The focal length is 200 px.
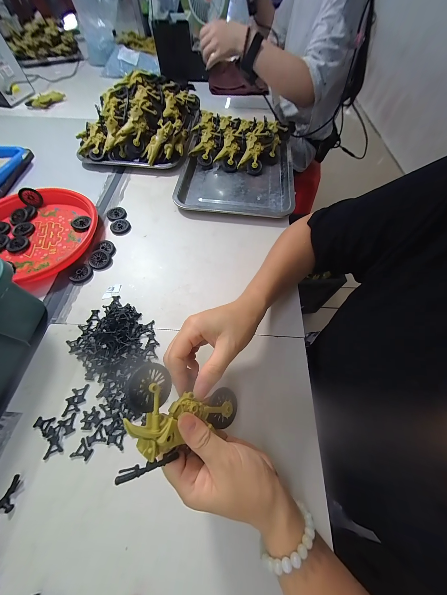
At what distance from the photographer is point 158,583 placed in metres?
0.196

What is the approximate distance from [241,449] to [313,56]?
2.926ft

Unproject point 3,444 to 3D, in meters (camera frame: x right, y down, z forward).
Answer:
(-0.267, 0.178, 0.245)

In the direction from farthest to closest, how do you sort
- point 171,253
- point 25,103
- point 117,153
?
point 25,103, point 117,153, point 171,253

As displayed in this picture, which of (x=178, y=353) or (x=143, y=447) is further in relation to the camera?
(x=178, y=353)

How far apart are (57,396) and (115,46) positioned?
1.349 meters

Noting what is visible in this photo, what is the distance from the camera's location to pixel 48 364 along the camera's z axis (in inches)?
11.35

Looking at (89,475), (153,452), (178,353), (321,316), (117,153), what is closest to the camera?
(153,452)

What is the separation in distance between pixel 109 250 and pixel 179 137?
34.5cm

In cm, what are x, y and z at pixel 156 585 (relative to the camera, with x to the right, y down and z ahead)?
(-6.5, 27.9, 19.5)

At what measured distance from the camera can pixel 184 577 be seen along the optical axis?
0.200m

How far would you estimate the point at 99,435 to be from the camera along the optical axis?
0.249m

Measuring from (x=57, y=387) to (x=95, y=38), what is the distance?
4.341 feet

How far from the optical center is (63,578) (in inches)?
7.63

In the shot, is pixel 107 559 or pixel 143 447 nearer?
pixel 143 447

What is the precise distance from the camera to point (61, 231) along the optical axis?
1.336 ft

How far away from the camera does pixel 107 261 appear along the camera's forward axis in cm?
37.2

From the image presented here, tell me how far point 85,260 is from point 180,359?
306 millimetres

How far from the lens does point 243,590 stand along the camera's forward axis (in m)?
0.198

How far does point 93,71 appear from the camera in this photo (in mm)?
854

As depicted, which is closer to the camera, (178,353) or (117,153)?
(178,353)

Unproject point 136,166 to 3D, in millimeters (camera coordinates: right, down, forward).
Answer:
(-218, -327, 505)

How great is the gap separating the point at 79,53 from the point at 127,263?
4.150 ft
